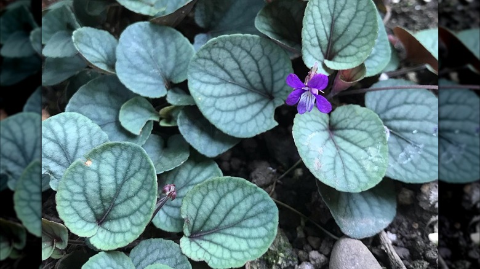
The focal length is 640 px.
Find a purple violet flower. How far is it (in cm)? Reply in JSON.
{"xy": [308, 93], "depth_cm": 21.4}
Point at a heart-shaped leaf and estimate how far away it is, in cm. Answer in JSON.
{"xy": [108, 194], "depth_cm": 20.5}
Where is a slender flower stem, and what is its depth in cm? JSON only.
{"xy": [388, 88], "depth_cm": 24.2}
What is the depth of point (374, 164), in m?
0.219
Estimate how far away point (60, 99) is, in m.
0.238
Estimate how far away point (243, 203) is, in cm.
21.2
